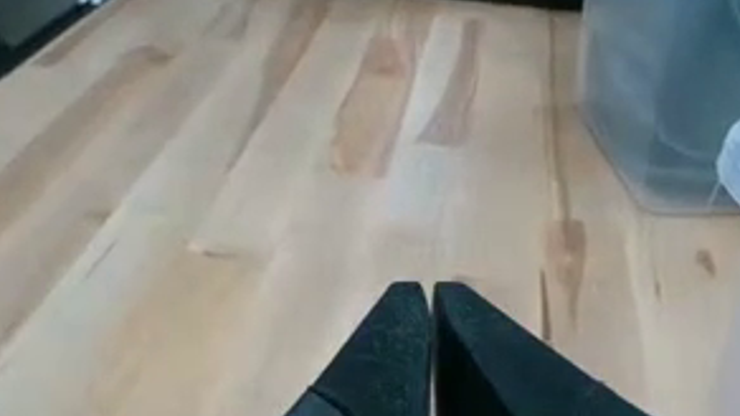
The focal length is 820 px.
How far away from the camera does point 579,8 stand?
29.13 inches

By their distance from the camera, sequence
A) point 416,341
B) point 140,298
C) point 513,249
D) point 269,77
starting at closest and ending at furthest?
point 416,341 → point 140,298 → point 513,249 → point 269,77

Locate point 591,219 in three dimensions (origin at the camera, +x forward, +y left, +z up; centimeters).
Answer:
(45.1, -12.1, -0.6)

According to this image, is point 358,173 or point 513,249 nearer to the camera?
point 513,249

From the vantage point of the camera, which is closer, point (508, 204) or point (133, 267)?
point (133, 267)

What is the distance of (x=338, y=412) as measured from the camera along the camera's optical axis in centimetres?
7.1

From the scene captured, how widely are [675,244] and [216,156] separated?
262 mm

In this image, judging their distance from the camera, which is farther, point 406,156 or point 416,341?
point 406,156

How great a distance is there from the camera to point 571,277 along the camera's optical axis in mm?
406

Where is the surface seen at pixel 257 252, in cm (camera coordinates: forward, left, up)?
(41.0, 5.6, -2.2)

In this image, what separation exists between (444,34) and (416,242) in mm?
296

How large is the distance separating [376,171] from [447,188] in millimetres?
44

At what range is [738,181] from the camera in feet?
0.68

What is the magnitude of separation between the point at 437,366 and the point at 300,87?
494 mm

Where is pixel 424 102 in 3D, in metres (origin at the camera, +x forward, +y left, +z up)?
(0.564, -0.037, 0.072)

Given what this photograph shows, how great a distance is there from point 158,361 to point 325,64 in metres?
0.32

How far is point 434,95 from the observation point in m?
0.57

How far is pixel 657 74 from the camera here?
1.394 ft

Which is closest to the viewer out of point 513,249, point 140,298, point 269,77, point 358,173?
point 140,298

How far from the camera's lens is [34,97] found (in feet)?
1.76

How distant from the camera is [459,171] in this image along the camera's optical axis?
48.9 centimetres

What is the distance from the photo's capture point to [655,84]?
43.0 centimetres

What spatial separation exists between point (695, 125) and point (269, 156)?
0.24 meters
